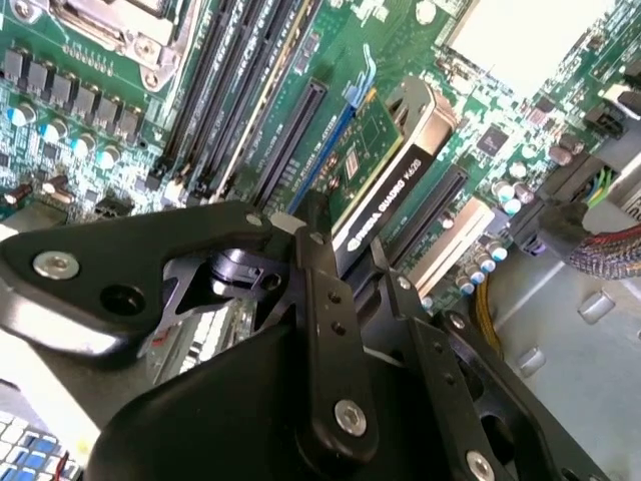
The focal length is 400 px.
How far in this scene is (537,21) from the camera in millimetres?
160

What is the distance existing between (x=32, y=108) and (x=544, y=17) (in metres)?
0.231

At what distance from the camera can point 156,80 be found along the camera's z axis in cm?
17.9

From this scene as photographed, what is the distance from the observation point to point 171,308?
0.102 metres

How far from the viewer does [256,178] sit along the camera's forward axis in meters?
0.203

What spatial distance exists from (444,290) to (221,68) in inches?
6.56

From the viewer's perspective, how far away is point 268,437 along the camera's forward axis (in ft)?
0.200

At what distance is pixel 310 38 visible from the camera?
0.558ft

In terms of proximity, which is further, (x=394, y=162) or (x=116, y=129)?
(x=116, y=129)

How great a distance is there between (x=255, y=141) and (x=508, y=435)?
15.7 centimetres

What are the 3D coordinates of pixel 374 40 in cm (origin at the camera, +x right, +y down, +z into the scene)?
(2.4, -8.6, 17.0)

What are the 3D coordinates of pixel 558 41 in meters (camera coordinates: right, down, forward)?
(0.099, -0.082, 0.163)

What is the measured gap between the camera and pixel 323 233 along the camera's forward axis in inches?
4.88

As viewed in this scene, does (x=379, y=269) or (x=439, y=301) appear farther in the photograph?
(x=439, y=301)

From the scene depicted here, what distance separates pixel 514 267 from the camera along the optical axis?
0.219 metres

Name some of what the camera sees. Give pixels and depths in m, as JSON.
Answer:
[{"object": "gpu", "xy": [386, 184], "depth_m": 0.123}]

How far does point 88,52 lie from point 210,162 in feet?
0.230
